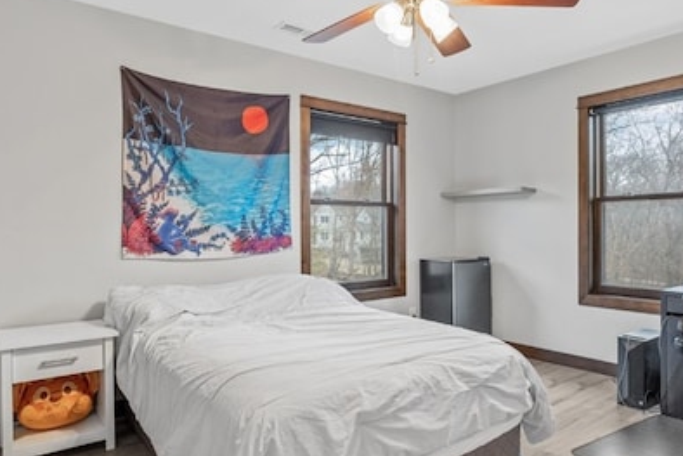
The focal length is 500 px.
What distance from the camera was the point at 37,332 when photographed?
9.07 feet

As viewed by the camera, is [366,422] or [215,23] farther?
[215,23]

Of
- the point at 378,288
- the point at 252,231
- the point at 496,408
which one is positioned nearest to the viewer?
the point at 496,408

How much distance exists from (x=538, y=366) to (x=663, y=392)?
116 centimetres

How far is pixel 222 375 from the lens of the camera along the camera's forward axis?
1.85 meters

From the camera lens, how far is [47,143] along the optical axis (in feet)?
9.89

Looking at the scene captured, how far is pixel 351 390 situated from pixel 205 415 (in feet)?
1.64

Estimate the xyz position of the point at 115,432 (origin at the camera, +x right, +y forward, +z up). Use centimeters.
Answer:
(-124, 285, -113)

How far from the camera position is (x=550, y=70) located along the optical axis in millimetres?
4143

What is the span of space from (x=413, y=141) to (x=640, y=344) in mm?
2562

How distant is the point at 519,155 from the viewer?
439 cm

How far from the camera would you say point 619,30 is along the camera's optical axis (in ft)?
10.9

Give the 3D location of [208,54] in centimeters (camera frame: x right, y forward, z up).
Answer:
(-91, 356, 120)

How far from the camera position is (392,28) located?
2.11 m

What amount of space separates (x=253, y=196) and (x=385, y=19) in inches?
75.8

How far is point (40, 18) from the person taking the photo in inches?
118

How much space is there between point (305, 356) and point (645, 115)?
127 inches

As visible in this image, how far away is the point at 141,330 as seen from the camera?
260 cm

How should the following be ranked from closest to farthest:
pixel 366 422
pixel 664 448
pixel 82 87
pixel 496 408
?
1. pixel 366 422
2. pixel 496 408
3. pixel 664 448
4. pixel 82 87

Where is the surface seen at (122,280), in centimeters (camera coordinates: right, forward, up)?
(-136, 323, -33)

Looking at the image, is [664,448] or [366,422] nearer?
[366,422]

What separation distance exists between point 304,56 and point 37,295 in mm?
2466

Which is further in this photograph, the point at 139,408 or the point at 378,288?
the point at 378,288
